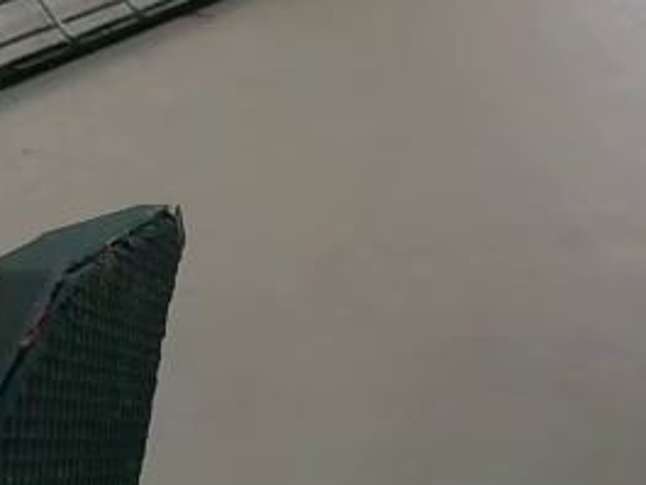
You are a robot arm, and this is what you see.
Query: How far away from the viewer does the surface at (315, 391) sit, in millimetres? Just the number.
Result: 115
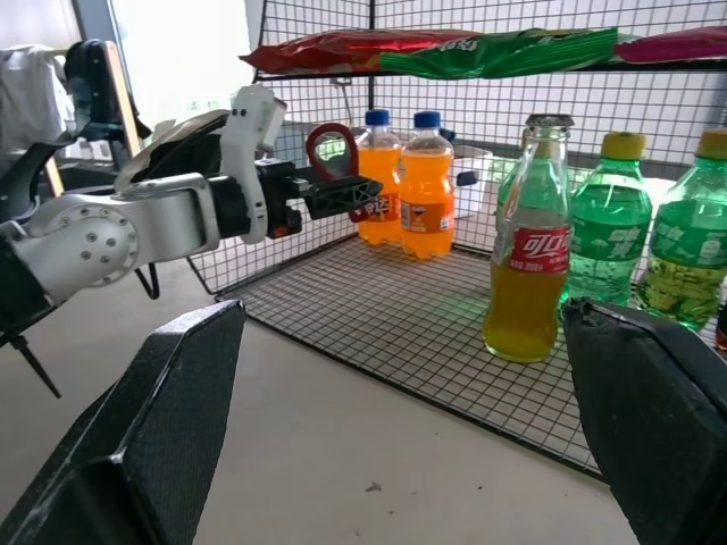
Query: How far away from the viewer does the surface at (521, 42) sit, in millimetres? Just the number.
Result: 251
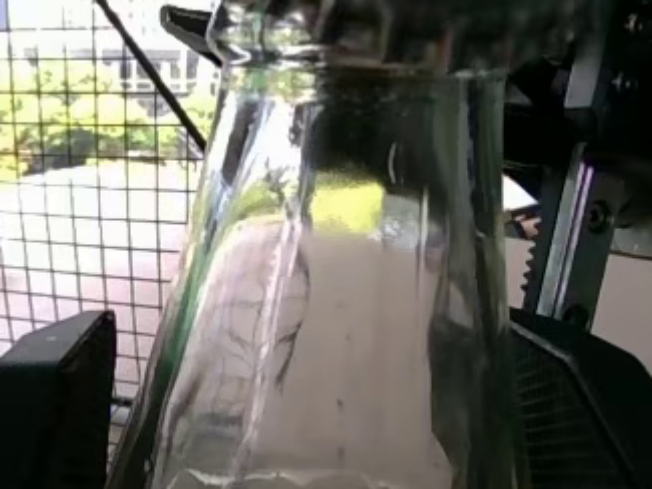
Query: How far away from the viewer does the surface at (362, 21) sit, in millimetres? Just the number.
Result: 66
